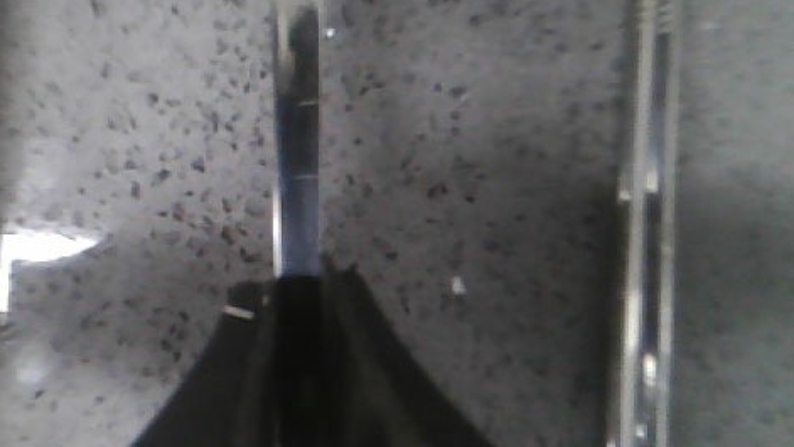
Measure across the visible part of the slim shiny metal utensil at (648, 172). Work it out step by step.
True size ≈ 1.0 cm
Edge pixels: (621, 171), (675, 173)
Size in pixels = √((675 − 621)² + (173 − 171)²) = 54 px
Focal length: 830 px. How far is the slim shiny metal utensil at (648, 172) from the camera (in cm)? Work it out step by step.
Distance = focal length × true size ÷ size in pixels = 830 × 1.0 ÷ 54 = 15.4 cm
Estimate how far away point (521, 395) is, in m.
0.157
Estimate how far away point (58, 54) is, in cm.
14.9
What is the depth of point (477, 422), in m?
0.156
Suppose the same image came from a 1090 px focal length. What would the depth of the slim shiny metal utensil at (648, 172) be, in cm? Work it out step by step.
Distance = focal length × true size ÷ size in pixels = 1090 × 1.0 ÷ 54 = 20.2 cm
